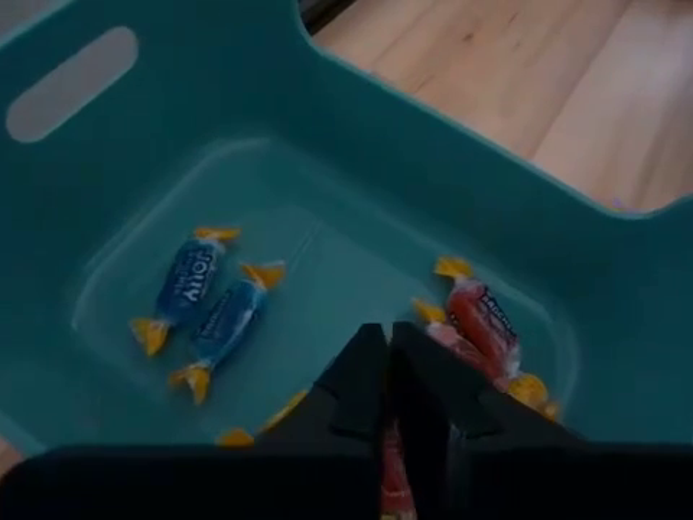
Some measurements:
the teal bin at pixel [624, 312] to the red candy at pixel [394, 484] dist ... 4 inches.
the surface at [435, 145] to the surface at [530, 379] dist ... 4 inches.
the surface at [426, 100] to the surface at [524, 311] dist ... 5 inches.
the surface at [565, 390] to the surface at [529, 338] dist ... 1 inch.
